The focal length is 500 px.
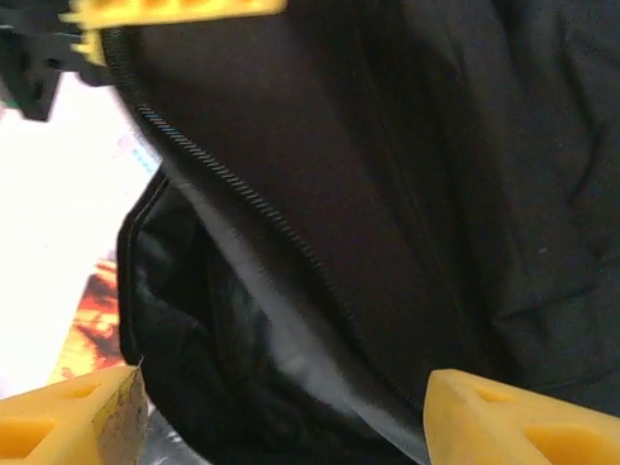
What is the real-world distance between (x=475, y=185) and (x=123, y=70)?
15.8cm

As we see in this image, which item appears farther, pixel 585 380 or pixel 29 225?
pixel 29 225

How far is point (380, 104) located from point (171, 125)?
0.141m

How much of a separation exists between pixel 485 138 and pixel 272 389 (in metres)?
0.228

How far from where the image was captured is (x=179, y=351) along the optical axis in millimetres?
327

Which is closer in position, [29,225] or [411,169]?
[411,169]

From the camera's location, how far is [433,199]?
0.778 ft

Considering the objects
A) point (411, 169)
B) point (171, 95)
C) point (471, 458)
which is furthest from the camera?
point (411, 169)

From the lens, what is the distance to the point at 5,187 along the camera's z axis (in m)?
0.575

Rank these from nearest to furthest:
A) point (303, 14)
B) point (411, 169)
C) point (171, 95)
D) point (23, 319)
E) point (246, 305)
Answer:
point (171, 95) < point (303, 14) < point (411, 169) < point (246, 305) < point (23, 319)

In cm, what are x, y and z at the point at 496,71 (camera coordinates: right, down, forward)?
(8.3, -7.2, 22.4)

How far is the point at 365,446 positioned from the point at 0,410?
0.923 ft

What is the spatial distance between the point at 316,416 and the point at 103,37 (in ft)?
0.934

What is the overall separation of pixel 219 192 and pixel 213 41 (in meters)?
0.049

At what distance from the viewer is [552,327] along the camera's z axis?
231 mm

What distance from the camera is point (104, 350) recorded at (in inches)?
16.77

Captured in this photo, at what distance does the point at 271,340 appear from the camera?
1.197 ft

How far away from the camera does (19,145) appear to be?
58.7 centimetres

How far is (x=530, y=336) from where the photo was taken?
23.0cm

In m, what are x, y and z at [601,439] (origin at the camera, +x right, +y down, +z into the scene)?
(0.039, 0.028, 0.071)

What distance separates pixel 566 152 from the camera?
241mm

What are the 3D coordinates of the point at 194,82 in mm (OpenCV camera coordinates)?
(-34, -44, 141)
